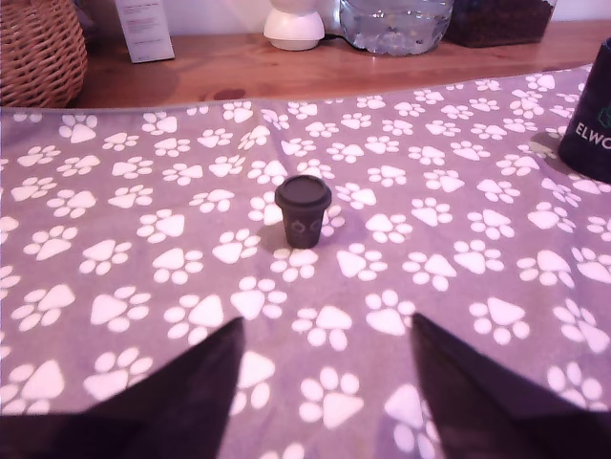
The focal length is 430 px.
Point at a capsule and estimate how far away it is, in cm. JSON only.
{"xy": [303, 211], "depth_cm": 25.9}
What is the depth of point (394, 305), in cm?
25.1
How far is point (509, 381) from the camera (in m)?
0.089
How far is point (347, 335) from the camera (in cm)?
23.5
